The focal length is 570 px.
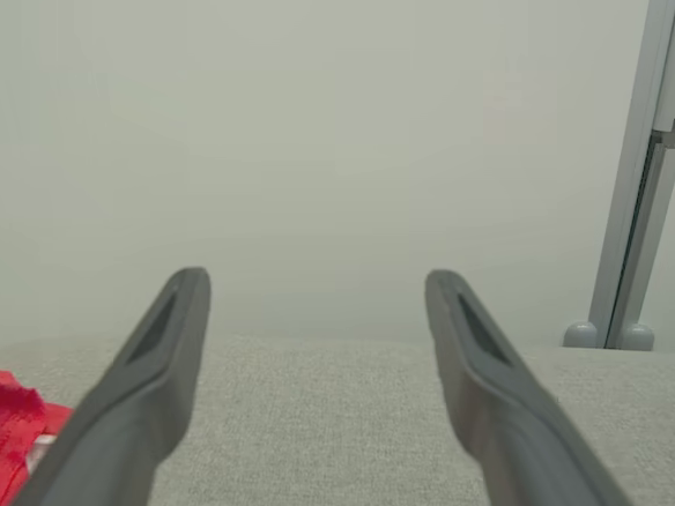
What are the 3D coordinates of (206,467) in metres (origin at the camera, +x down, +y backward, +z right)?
(0.117, -0.309, -0.071)

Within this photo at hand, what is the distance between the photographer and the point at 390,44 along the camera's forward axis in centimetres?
62.4

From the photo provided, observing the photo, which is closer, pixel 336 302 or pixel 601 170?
pixel 601 170

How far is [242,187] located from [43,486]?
2.118ft

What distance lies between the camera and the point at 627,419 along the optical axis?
0.348m

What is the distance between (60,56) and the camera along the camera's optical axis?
0.652 metres

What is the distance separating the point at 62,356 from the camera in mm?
442

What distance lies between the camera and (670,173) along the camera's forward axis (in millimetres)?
654

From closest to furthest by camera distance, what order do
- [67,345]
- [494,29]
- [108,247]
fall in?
1. [67,345]
2. [494,29]
3. [108,247]

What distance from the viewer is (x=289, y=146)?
0.673 meters

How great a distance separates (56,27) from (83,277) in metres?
0.316

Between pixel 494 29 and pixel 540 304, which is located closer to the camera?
pixel 494 29

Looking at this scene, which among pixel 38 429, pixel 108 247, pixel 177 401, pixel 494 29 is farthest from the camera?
pixel 108 247

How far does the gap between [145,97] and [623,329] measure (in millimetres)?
662

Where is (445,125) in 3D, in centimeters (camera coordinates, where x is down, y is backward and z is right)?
(-14.6, -65.1, 12.4)

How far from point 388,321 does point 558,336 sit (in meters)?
0.221

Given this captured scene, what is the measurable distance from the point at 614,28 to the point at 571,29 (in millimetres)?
45

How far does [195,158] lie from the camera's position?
0.686 m

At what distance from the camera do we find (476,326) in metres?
0.089

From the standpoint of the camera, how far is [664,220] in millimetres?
673

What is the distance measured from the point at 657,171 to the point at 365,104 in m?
0.349

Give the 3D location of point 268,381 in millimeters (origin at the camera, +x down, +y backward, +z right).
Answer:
(90, -393, -47)
